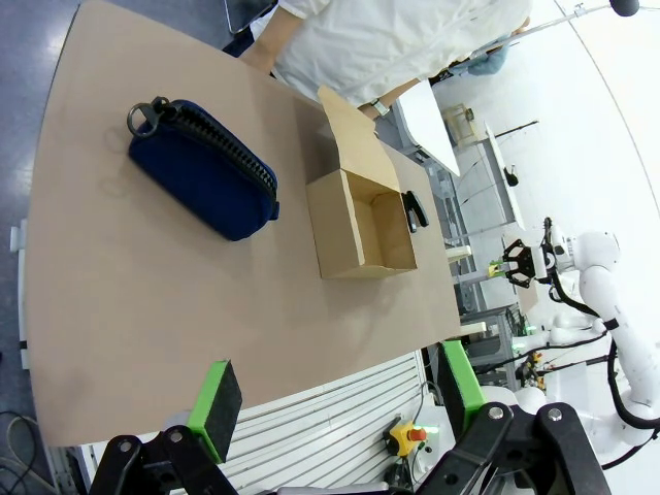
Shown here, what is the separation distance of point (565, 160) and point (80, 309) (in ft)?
14.65

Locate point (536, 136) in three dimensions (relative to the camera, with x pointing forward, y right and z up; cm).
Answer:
(373.4, 238.4, 134.3)

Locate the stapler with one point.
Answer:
(415, 210)

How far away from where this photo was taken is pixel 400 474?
902 mm

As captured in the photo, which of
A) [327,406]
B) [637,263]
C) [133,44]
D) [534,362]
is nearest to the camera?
[133,44]

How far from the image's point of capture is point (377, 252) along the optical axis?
0.87 m

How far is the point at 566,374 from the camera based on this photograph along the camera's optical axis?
2.37 metres

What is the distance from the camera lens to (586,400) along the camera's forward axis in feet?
6.79

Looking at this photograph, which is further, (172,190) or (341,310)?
(341,310)

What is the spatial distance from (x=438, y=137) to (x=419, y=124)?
23.3 centimetres

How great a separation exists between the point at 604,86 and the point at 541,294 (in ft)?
8.45

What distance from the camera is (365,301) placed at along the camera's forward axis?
2.533 ft

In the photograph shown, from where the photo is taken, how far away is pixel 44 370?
0.28m

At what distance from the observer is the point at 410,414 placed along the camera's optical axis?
106.3 cm

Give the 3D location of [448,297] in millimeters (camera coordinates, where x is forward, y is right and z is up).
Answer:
(1169, 381, -145)

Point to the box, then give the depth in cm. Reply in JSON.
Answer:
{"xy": [334, 222], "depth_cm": 66.4}

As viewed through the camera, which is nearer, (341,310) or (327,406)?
(341,310)

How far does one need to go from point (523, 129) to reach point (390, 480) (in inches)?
164.09

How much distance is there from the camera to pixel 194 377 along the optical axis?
42.0cm

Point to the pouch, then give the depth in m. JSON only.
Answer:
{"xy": [206, 171], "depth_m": 0.443}
